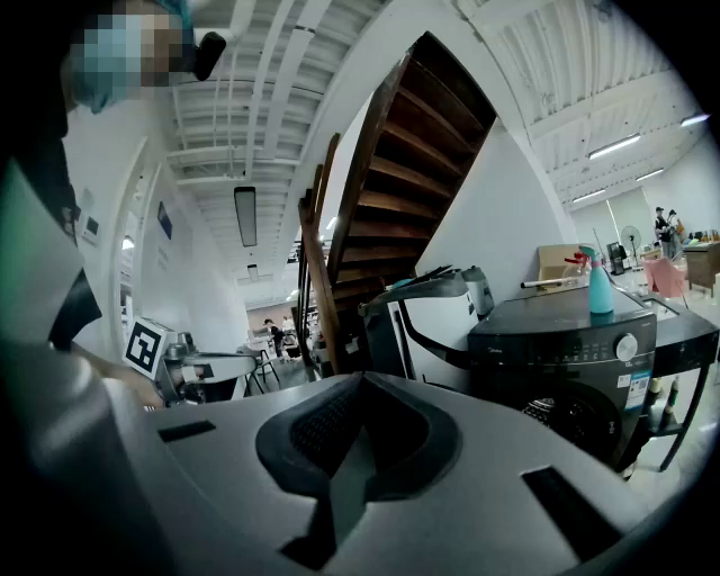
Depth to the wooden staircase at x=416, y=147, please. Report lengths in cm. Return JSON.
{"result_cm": 107.8}
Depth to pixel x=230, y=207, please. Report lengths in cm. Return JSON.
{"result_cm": 175.3}
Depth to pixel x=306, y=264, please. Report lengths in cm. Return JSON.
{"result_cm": 213.8}
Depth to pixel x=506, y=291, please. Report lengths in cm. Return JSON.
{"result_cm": 142.0}
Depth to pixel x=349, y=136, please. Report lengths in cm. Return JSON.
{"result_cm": 109.1}
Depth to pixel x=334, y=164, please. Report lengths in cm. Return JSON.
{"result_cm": 129.8}
